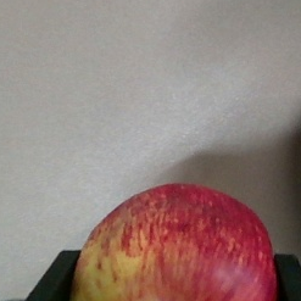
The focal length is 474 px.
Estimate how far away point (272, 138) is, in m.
0.209
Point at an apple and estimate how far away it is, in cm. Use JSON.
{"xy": [173, 294], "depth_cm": 12.4}
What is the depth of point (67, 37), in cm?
22.0
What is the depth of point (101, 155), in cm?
22.1
